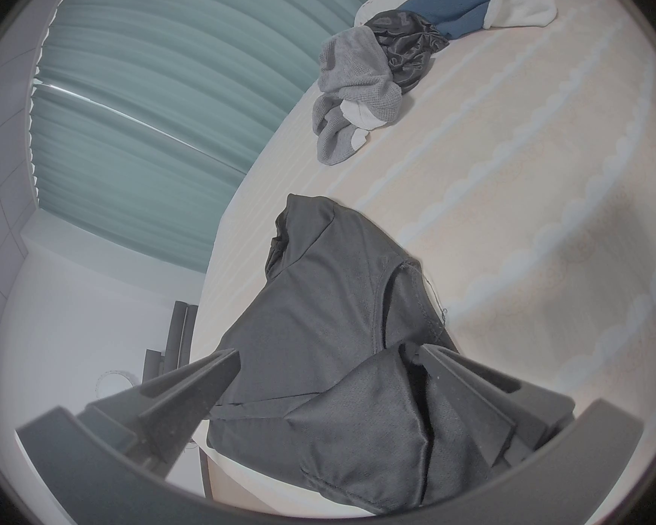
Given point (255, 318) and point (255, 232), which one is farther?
point (255, 232)

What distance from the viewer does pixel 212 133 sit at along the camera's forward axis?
1134mm

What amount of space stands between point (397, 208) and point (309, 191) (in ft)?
0.67

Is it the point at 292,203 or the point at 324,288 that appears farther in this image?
the point at 292,203

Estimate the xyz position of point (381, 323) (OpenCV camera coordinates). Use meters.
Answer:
(0.045, 0.051, 0.157)

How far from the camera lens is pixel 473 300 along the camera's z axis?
0.12 m

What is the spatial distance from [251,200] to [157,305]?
6.822ft

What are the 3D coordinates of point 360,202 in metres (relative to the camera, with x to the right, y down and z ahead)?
(0.041, -0.074, 0.232)

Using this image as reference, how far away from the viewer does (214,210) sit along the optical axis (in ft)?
5.50

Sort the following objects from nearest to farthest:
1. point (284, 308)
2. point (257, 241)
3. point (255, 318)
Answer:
point (284, 308) → point (255, 318) → point (257, 241)

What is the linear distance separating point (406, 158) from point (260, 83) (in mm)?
1399

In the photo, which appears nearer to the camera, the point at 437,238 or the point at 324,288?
the point at 437,238

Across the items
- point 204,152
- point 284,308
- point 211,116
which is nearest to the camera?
point 284,308

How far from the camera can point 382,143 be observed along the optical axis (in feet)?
0.77

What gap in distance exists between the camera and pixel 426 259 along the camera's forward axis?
0.15m

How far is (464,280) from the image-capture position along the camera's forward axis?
12.3cm

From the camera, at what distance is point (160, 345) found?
162.5cm

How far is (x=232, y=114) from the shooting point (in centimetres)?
106.5

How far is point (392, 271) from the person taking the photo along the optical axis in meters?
0.16

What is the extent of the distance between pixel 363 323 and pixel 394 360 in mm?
46

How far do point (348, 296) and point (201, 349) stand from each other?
0.75 metres

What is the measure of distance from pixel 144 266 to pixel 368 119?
2687mm

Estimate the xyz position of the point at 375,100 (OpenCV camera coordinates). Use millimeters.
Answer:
(61, -203, 197)
